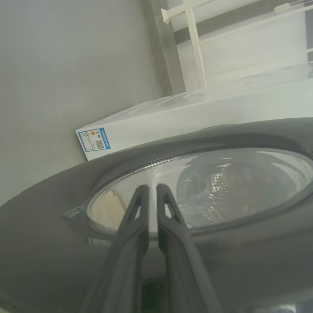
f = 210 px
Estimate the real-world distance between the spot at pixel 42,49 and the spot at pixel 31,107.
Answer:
19.1 cm.
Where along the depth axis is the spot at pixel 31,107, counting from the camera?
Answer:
57.0 cm.
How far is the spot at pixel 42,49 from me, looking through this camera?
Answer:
61.5 cm.
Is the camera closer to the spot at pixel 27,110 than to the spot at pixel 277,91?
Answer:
Nope.
